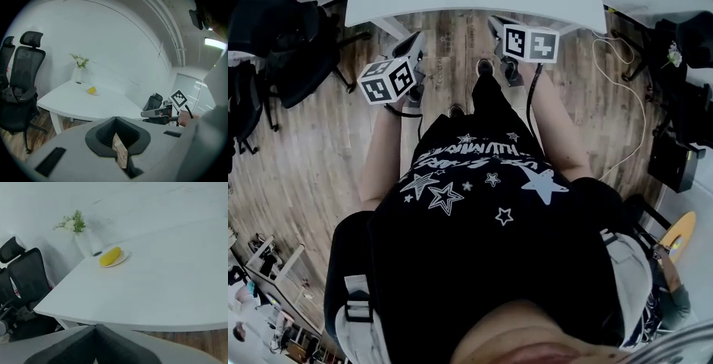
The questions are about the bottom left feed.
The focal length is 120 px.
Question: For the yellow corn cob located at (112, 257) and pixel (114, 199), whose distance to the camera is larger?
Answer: pixel (114, 199)

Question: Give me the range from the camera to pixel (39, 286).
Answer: 102.8 centimeters

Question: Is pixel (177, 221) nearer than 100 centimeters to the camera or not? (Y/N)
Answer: Y

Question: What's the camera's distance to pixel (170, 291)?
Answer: 28.5 centimeters

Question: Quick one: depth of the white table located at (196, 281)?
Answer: 27.5 centimeters

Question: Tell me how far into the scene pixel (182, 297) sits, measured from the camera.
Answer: 25.6 centimeters

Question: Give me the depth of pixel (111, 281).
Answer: 43.2 centimeters

